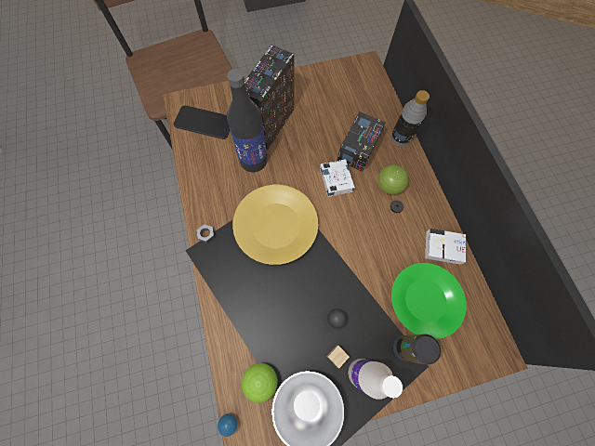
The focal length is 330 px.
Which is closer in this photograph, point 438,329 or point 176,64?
point 438,329

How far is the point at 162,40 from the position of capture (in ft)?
7.21

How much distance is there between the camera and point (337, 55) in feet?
7.14

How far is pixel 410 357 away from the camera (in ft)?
2.07

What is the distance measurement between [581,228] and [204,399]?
2124mm

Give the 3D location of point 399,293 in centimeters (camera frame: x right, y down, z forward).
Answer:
(23.7, 16.3, 75.9)

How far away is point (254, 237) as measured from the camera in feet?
2.65

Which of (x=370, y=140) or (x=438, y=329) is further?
(x=370, y=140)

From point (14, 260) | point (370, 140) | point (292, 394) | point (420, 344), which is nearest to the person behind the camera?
point (420, 344)

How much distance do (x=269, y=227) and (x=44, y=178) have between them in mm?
1705

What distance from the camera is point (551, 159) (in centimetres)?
192.0

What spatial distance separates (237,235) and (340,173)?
0.31m

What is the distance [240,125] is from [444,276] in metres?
0.58

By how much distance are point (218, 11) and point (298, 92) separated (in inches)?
71.42

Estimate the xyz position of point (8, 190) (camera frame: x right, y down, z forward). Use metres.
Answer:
(-1.595, -0.182, 1.802)

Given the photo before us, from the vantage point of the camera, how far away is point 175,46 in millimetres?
1573

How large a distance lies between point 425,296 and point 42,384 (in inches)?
67.28

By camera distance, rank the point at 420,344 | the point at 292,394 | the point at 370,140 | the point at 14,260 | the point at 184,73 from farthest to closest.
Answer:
1. the point at 14,260
2. the point at 184,73
3. the point at 370,140
4. the point at 292,394
5. the point at 420,344

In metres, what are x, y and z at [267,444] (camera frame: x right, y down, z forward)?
(-0.061, 0.450, 0.662)

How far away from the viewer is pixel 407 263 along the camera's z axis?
2.613ft

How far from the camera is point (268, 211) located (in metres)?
0.83

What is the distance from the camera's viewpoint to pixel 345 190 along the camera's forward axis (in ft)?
2.76
